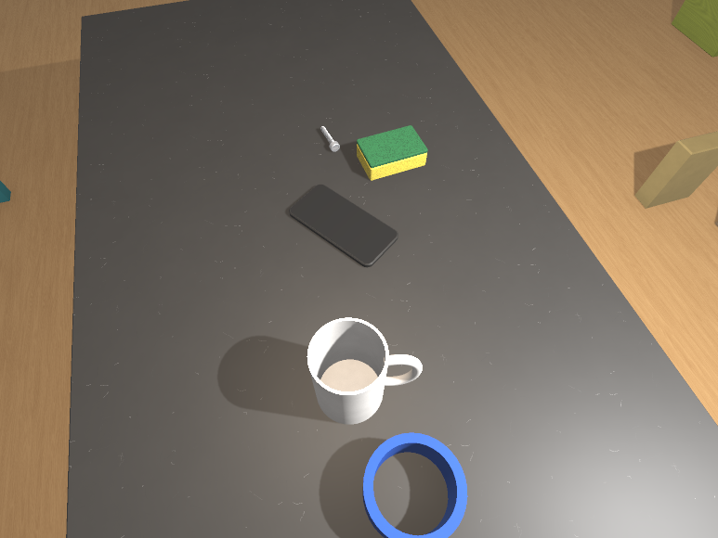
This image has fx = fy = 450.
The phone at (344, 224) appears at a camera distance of 615 millimeters.
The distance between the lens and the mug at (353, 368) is 510 millimeters.
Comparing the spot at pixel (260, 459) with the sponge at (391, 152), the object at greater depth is the sponge at (391, 152).
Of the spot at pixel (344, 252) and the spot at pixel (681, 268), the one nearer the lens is the spot at pixel (344, 252).
